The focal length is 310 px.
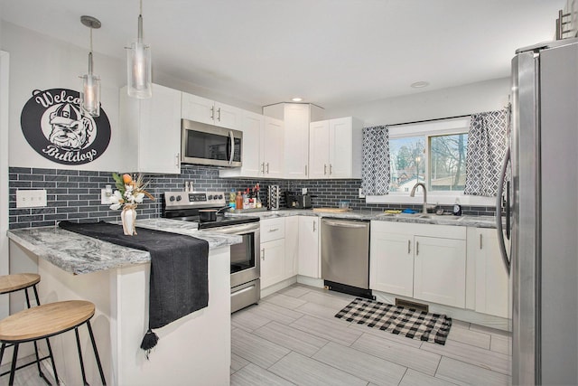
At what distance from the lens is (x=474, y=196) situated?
329cm

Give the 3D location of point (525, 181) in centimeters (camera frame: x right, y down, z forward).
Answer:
(95, -5, 123)

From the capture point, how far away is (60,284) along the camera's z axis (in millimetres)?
1874

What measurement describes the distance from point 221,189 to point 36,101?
1931 mm

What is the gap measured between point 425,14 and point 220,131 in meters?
2.12

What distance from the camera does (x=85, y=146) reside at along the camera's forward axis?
2.53m

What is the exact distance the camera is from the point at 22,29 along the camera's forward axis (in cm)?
221

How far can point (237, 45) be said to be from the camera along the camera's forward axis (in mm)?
2494

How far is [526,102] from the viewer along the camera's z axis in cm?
123

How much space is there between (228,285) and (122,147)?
68.5 inches

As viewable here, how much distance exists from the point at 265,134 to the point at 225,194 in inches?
36.1

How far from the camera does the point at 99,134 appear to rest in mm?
2611

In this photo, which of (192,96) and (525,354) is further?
(192,96)

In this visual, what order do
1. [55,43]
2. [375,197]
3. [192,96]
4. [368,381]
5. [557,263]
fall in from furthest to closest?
1. [375,197]
2. [192,96]
3. [55,43]
4. [368,381]
5. [557,263]

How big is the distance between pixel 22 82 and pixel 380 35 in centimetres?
266

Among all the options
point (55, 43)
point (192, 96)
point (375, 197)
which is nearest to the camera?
point (55, 43)

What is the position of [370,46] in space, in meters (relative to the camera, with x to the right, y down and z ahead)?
(0.67, -1.20, 2.50)

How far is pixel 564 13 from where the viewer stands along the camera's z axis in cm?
178

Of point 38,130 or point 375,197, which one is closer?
point 38,130

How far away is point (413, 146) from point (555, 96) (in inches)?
106

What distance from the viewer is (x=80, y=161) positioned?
98.4 inches

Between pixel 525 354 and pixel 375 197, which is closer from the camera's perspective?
pixel 525 354

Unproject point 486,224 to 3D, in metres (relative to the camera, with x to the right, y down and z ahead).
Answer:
(1.73, 0.28, 2.68)
